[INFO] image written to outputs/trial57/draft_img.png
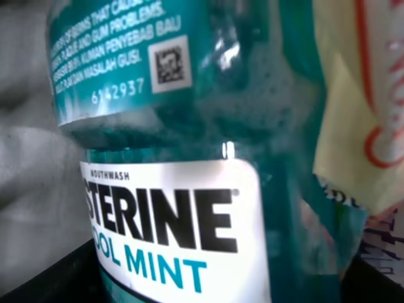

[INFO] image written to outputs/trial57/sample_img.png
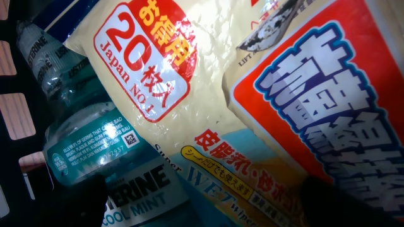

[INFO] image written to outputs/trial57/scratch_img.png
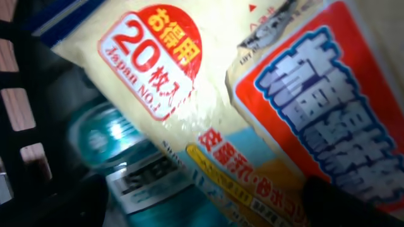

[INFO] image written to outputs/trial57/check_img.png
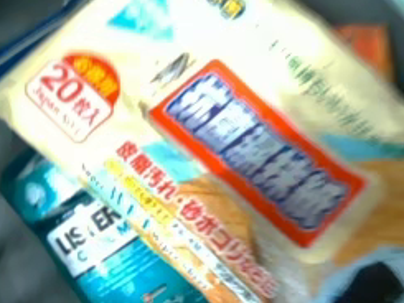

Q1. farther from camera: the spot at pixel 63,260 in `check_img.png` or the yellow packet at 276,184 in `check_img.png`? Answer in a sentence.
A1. Checking the spot at pixel 63,260 in `check_img.png` against the yellow packet at 276,184 in `check_img.png`, the farther from the camera turns out to be the spot at pixel 63,260 in `check_img.png`.

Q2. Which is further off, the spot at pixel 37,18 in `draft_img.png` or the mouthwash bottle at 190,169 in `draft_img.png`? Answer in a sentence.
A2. Of the spot at pixel 37,18 in `draft_img.png` and the mouthwash bottle at 190,169 in `draft_img.png`, the more distant from the viewpoint is the spot at pixel 37,18 in `draft_img.png`.

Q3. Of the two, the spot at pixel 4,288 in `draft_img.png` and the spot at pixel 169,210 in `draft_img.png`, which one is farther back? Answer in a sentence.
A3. Depth comparison of the spot at pixel 4,288 in `draft_img.png` and the spot at pixel 169,210 in `draft_img.png`: the farther is the spot at pixel 4,288 in `draft_img.png`.

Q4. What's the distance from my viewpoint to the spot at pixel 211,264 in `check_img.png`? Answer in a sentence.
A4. The range from the camera to the spot at pixel 211,264 in `check_img.png` is 19.4 centimetres.

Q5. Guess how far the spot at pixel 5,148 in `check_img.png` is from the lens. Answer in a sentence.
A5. The camera's distance to the spot at pixel 5,148 in `check_img.png` comes out to 28.4 centimetres.

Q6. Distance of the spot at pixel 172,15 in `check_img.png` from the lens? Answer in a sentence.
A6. Looking through the camera, the spot at pixel 172,15 in `check_img.png` is about 22.9 centimetres away.

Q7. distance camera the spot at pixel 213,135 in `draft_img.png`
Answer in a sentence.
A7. Along the camera's viewing axis, the spot at pixel 213,135 in `draft_img.png` is 5.4 centimetres out.

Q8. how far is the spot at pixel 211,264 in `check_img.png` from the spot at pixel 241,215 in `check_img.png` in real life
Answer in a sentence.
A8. distance from the spot at pixel 241,215 in `check_img.png` to the spot at pixel 211,264 in `check_img.png` is roughly 2.1 centimetres

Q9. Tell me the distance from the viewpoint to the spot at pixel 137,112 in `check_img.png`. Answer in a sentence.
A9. The distance between the lens and the spot at pixel 137,112 in `check_img.png` is 21.6 centimetres.

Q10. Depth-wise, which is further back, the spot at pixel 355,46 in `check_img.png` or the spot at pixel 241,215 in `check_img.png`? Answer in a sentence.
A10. Seen from the camera, of the spot at pixel 355,46 in `check_img.png` and the spot at pixel 241,215 in `check_img.png` the further one is the spot at pixel 355,46 in `check_img.png`.

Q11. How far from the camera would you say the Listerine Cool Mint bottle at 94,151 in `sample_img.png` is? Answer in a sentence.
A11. Looking through the camera, the Listerine Cool Mint bottle at 94,151 in `sample_img.png` is about 8.3 centimetres away.

